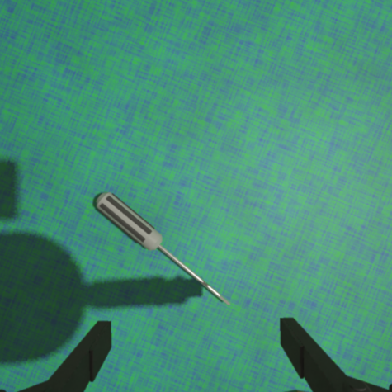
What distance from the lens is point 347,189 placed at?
0.241 meters

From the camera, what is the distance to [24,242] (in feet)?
0.779

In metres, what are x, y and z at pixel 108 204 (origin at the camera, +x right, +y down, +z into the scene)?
(-0.062, 0.006, 0.223)

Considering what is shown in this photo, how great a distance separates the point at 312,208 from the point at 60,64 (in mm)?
217

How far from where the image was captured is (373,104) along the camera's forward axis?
0.241 m

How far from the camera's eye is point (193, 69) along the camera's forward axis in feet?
0.783

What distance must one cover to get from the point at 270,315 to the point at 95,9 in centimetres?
26.4

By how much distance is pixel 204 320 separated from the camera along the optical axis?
0.788 feet

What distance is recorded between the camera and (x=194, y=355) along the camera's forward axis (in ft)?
0.788

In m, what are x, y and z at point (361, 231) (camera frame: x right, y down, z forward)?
(0.124, 0.027, 0.242)

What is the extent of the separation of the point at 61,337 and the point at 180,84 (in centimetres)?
21.1

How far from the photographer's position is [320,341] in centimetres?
24.2

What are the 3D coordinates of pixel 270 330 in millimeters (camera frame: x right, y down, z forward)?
(56, 101, 241)

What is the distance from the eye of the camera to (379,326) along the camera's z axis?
24.3 cm

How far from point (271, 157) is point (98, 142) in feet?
0.426

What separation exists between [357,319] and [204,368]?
0.397 ft

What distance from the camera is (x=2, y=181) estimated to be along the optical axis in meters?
0.237
